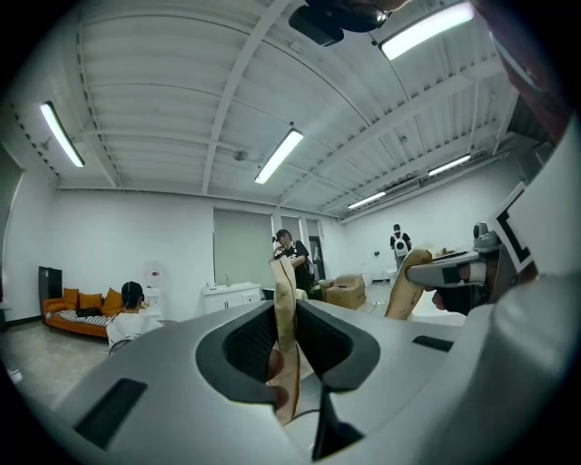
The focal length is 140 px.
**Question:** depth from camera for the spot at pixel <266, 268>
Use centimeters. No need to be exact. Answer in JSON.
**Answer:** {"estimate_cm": 317}

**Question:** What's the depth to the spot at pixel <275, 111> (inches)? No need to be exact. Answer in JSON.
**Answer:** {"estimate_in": 50}

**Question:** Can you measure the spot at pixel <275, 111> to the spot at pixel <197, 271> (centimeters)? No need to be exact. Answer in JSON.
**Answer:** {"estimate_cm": 278}

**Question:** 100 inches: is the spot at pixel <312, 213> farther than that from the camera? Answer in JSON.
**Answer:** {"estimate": true}

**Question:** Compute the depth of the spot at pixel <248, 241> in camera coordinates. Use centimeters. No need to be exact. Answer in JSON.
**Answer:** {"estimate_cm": 307}

